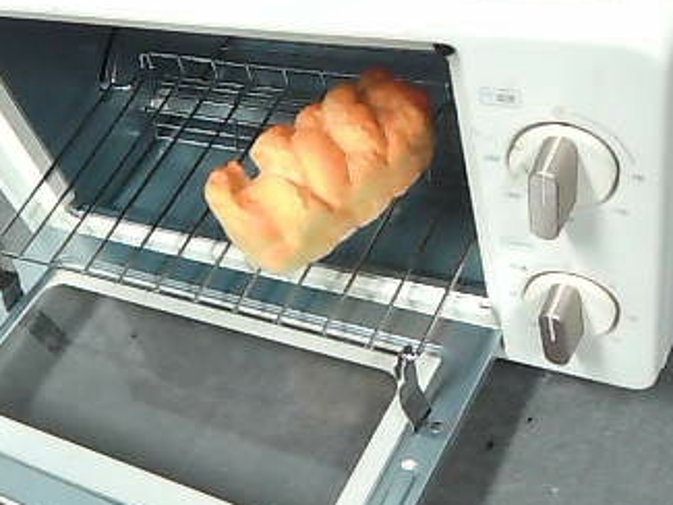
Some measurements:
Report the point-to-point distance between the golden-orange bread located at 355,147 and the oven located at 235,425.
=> 16 centimetres
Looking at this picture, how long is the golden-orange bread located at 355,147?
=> 10 centimetres
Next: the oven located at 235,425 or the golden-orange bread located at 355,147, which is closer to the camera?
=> The golden-orange bread
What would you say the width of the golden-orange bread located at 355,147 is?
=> 5 centimetres
